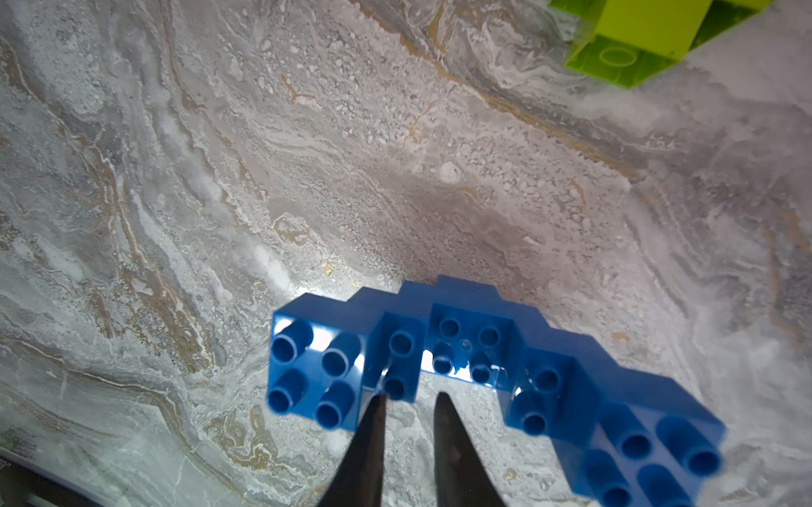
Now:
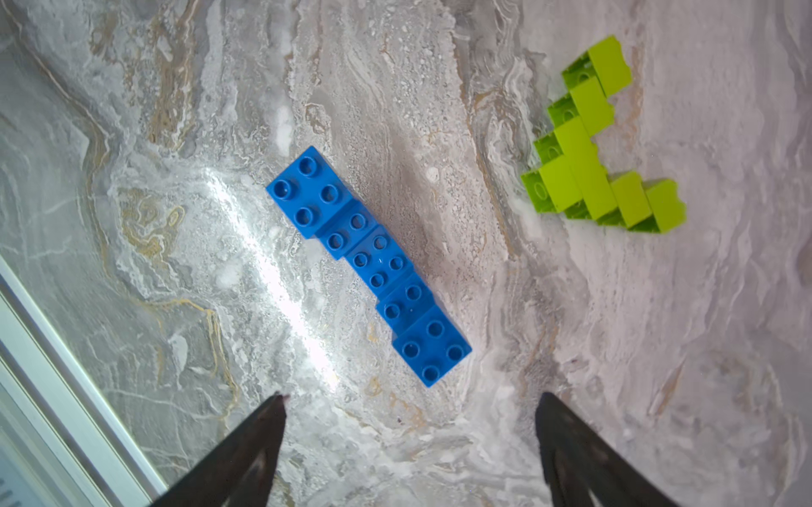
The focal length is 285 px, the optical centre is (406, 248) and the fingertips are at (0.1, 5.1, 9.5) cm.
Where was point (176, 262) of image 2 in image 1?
[287, 458]
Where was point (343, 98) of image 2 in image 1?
[297, 186]
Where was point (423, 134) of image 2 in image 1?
[404, 139]
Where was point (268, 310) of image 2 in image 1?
[394, 448]
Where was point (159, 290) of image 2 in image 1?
[294, 491]
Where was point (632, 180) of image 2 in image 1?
out of view
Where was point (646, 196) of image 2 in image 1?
out of view
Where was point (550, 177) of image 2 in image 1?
[619, 23]
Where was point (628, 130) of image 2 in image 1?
out of view
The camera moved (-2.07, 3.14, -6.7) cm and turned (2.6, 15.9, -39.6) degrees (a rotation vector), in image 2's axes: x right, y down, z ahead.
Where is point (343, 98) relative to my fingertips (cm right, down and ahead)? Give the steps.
Same point in image 1: (297, 186)
Lens distortion: small
Without the rotation = (297, 186) rotated by (-2.6, -15.9, 39.6) degrees = (275, 102)
Shift in x = 275 - 343 = -68 px
Pixels from centre = 275 - 406 = -131 px
Depth = (focal length * move right - pixels from centre * move ahead) / shift = (285 * (-2.07) - (-131) * (-6.7)) / (-68) = (-589.95 - 877.7) / (-68) = -1467.65 / (-68) = 21.6 cm
Right of the camera: about -4.8 cm
Down from the camera: about -10.6 cm
Offset = (right, down, depth) - fingertips = (-4.8, -10.6, 21.6) - (0.1, 5.1, 9.5) = (-4.9, -15.7, 12.1) cm
Between the fingers? no
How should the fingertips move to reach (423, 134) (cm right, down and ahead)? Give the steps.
Same point in image 1: (404, 139)
Lens distortion: small, but non-square pixels can throw off triangulation
Estimated depth: about 21.5 cm
Right of the camera: about 1.3 cm
Down from the camera: about -8.0 cm
Offset = (right, down, depth) - fingertips = (1.3, -8.0, 21.5) - (0.1, 5.1, 9.5) = (1.2, -13.1, 12.0) cm
Between the fingers? no
